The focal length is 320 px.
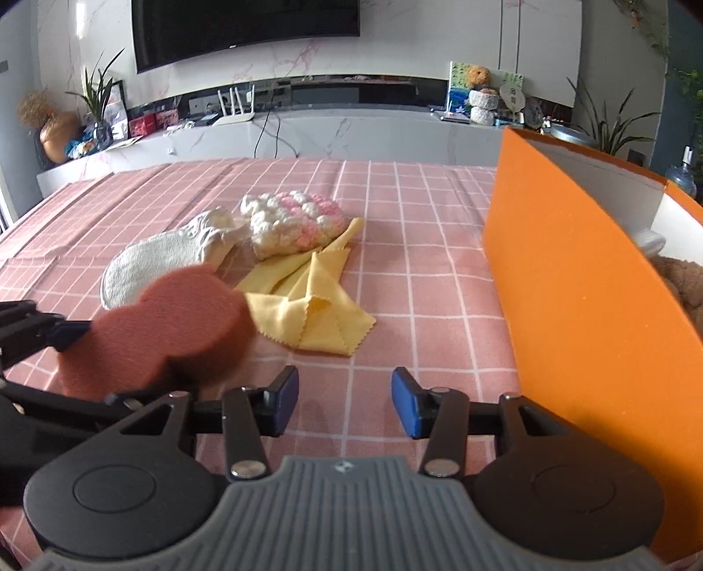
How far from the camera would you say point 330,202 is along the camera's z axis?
0.953ft

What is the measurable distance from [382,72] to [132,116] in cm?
149.1

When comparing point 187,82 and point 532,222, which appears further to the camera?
point 187,82

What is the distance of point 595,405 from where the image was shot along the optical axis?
99mm

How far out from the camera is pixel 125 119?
142.3cm

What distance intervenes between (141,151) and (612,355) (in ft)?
6.251

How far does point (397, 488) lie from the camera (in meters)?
0.050

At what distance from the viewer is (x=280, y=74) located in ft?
4.412

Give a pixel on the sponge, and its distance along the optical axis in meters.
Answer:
(162, 329), 0.139 meters

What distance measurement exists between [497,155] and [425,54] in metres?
0.601

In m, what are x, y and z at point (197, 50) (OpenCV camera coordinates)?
(-0.736, -1.216, 1.153)

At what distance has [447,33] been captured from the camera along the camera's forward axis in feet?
3.708

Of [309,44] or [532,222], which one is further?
[309,44]

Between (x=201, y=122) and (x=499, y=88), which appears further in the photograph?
(x=201, y=122)

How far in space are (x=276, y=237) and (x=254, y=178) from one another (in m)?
0.229

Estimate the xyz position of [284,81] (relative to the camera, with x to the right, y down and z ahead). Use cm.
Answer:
(-31.3, -107.7, 136.9)

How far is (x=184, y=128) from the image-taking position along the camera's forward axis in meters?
1.344

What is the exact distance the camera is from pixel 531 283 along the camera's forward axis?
17.9 cm

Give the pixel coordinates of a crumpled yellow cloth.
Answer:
[316, 308]

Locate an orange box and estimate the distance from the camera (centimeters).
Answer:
(571, 281), 13.4 centimeters
